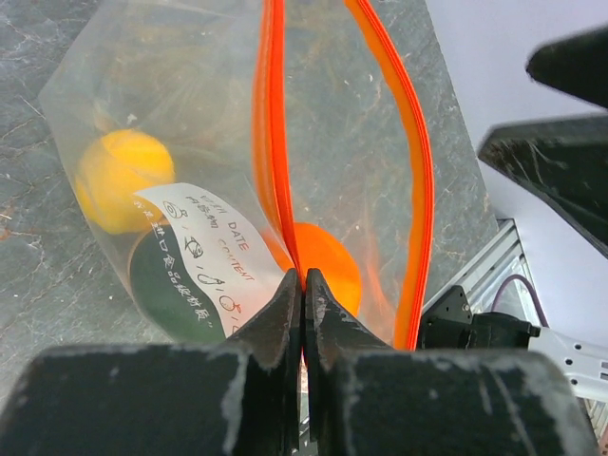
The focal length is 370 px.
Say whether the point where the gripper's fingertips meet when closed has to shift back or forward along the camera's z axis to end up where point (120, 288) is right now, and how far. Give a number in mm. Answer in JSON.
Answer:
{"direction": "forward", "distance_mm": 161}

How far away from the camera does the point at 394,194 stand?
1.674ft

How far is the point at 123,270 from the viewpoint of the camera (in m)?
0.310

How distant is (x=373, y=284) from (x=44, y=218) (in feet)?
1.167

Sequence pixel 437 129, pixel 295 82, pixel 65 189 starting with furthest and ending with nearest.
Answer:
pixel 437 129 > pixel 295 82 > pixel 65 189

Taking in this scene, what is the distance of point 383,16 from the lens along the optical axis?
522mm

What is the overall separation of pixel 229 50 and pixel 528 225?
0.591m

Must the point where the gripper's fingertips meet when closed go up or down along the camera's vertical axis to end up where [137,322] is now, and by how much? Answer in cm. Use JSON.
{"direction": "down", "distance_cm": 6.2}

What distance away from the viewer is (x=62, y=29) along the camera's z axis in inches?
11.74

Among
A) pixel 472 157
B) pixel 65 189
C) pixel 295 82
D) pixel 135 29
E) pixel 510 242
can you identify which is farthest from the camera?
pixel 510 242

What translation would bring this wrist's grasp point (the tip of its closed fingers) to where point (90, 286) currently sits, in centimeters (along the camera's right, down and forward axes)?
(-17.5, 2.9, 14.9)

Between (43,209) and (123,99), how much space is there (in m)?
0.114

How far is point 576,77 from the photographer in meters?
0.145

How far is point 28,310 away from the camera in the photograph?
274 mm

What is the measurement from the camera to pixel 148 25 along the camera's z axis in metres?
0.337

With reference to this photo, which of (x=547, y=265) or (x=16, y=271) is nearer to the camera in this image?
(x=16, y=271)

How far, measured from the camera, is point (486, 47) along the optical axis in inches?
22.84

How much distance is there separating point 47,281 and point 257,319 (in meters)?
0.268

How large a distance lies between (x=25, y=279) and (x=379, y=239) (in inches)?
14.68

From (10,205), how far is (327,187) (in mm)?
299

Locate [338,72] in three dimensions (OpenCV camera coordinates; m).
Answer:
(0.036, -0.195, 0.466)

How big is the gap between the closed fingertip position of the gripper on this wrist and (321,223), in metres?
0.287

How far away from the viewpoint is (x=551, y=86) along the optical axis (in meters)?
0.153

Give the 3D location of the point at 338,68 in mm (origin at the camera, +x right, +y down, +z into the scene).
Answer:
(36, -200, 466)

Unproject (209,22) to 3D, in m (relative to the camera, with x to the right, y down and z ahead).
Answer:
(-0.102, -0.208, 0.372)

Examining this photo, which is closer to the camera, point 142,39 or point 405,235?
point 142,39

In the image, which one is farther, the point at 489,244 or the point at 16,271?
the point at 489,244
